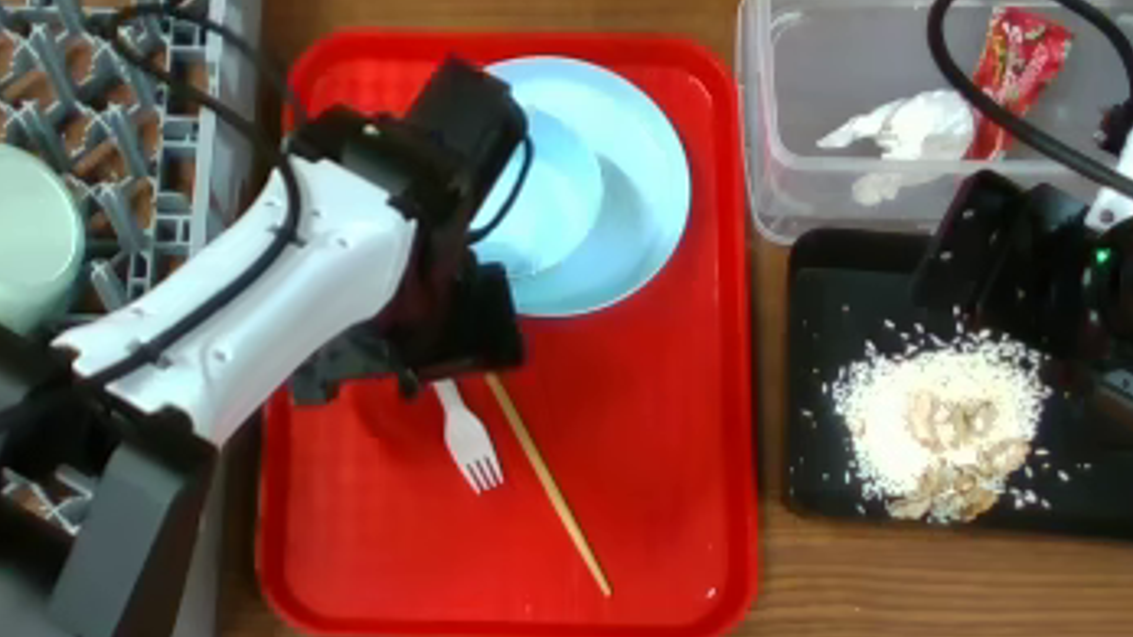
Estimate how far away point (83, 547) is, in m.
0.48
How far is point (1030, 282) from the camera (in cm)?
62.8
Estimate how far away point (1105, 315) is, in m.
0.59
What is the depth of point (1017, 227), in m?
0.63
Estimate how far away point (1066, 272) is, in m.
0.62
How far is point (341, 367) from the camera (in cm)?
80.5
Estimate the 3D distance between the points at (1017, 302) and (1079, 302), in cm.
2.8
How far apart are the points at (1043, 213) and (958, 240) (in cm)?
3.6
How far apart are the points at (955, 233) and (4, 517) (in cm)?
41.4
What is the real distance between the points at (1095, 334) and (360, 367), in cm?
36.7
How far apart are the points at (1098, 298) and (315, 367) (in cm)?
39.3
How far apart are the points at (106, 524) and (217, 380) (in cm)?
6.7
